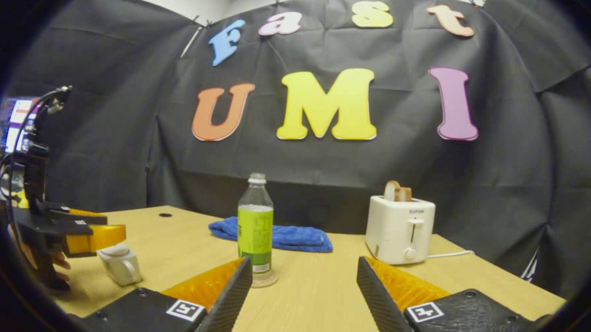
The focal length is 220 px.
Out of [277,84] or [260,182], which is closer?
[260,182]

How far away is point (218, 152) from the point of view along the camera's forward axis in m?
0.846

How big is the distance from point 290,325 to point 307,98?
2.533 ft

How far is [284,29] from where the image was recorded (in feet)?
2.976

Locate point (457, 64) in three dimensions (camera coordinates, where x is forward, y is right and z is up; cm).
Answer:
(55.3, 63.3, 46.6)

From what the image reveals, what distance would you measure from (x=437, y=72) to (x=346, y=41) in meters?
0.428

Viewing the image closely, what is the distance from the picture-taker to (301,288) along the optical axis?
12.83 inches

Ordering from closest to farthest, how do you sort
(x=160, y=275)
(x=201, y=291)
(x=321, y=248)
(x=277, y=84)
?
(x=201, y=291)
(x=160, y=275)
(x=321, y=248)
(x=277, y=84)

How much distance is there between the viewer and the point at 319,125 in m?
0.727

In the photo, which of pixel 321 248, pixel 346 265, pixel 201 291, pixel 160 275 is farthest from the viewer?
pixel 321 248

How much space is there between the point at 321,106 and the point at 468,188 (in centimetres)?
61.8

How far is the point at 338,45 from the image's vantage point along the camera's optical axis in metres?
0.775

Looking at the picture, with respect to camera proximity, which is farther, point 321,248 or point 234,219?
point 234,219

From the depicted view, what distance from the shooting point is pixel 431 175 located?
57.6 cm

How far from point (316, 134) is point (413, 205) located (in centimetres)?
43.7

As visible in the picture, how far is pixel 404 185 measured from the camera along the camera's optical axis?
0.608 metres

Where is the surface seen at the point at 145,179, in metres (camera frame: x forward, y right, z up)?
(0.963, -0.841, -0.082)

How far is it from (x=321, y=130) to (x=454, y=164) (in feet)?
1.570

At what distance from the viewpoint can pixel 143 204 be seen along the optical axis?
929 mm

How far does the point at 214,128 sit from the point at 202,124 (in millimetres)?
90

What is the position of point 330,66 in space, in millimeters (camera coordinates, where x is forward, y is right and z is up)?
(762, 136, 458)

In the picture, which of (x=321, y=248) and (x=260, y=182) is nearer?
(x=260, y=182)

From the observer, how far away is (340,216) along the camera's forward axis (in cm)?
68.2
